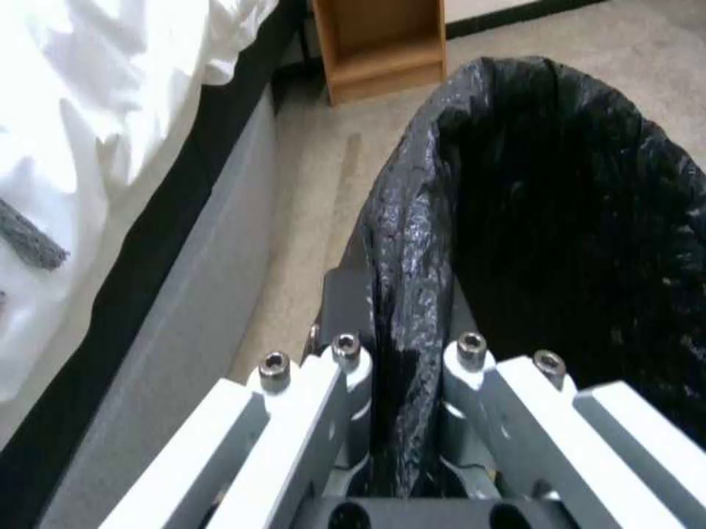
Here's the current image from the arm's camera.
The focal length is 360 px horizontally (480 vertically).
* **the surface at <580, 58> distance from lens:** 42.4 inches.
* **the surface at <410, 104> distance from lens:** 44.7 inches.
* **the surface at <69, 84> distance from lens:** 12.2 inches.
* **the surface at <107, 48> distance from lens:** 13.9 inches.
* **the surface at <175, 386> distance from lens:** 19.4 inches.
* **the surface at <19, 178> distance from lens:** 10.0 inches.
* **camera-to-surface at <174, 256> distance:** 20.4 inches.
